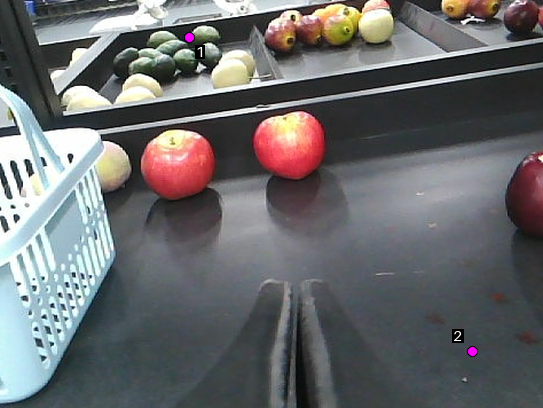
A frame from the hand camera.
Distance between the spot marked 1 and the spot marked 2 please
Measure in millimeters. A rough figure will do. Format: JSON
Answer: {"result_mm": 1355}
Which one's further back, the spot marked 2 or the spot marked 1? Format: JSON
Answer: {"result": "spot marked 1"}
